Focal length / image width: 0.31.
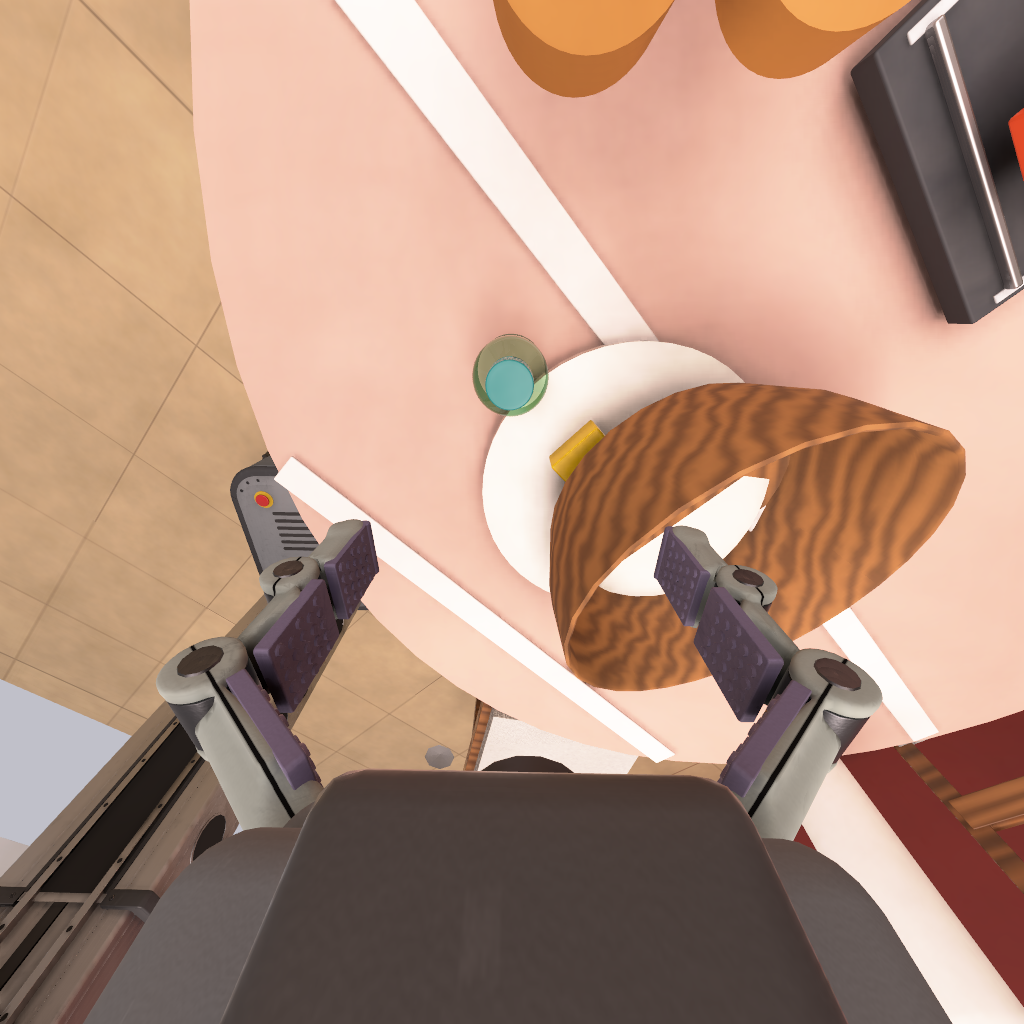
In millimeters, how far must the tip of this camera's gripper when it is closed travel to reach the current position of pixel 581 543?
107

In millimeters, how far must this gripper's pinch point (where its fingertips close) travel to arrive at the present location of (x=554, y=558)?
140

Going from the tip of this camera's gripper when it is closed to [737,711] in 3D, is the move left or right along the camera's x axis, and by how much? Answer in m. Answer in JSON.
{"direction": "right", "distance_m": 0.054}

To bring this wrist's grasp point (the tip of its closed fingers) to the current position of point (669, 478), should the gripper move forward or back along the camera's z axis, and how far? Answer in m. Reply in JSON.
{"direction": "forward", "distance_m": 0.062}

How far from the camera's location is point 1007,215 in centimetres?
25.2

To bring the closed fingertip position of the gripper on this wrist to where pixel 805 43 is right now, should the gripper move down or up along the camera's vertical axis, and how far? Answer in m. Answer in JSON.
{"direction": "up", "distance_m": 0.196}

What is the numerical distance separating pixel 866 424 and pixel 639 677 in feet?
0.914

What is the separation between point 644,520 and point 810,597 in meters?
0.280

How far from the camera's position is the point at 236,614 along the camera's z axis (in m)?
1.477

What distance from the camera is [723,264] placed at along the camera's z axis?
0.292 meters

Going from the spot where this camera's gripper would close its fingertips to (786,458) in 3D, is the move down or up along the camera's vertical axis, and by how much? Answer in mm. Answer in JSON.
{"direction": "up", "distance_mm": 63}

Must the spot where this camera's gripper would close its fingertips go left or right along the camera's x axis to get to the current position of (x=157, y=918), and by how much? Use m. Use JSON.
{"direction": "left", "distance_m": 0.036}

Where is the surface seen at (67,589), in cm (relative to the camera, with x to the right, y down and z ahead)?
(-172.0, 30.0, 142.8)

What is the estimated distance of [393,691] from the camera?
168.0 centimetres

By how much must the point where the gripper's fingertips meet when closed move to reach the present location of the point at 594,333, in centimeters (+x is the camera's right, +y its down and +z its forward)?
(6.9, -16.6, 17.6)

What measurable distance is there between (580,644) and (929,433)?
0.266 m

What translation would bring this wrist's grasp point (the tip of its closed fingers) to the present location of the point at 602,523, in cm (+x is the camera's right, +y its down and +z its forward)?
(5.3, -0.6, 8.5)

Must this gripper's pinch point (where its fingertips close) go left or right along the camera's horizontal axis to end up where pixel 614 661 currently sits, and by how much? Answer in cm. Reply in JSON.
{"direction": "right", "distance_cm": 9.8}

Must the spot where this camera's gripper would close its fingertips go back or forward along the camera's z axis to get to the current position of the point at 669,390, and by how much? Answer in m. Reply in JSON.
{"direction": "forward", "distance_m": 0.171}

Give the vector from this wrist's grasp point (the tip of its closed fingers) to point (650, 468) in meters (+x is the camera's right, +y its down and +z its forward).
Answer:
(0.079, -0.039, 0.075)
